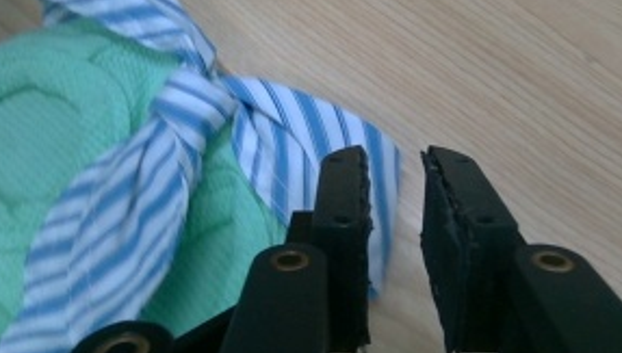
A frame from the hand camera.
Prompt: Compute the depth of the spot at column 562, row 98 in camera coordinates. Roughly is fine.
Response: 15 cm

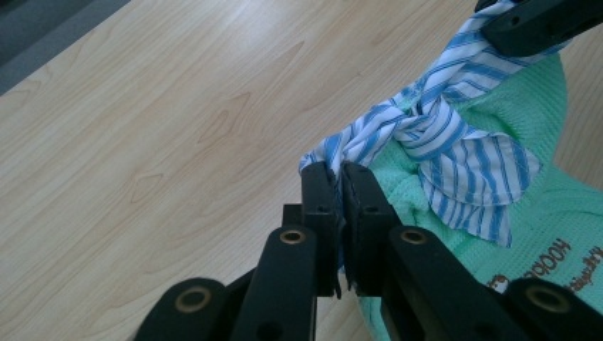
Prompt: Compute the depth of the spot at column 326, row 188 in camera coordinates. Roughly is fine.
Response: 8 cm

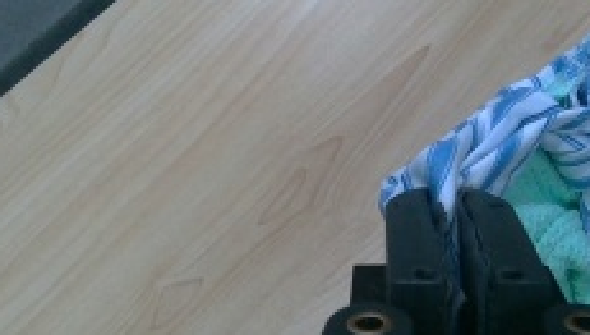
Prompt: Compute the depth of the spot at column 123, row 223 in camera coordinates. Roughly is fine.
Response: 30 cm

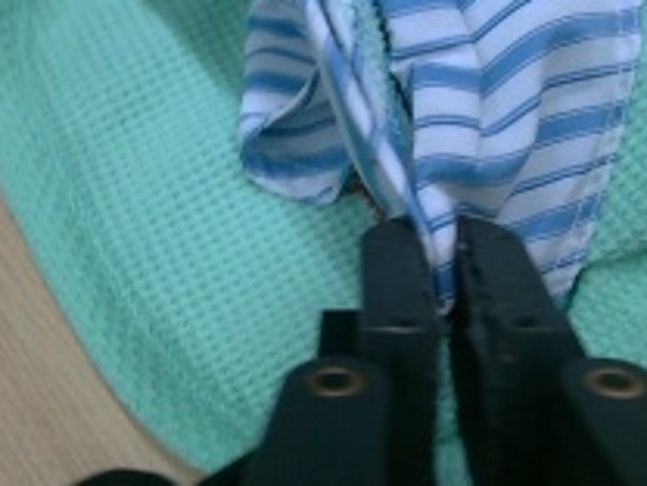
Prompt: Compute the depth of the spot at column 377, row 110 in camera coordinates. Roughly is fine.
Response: 10 cm

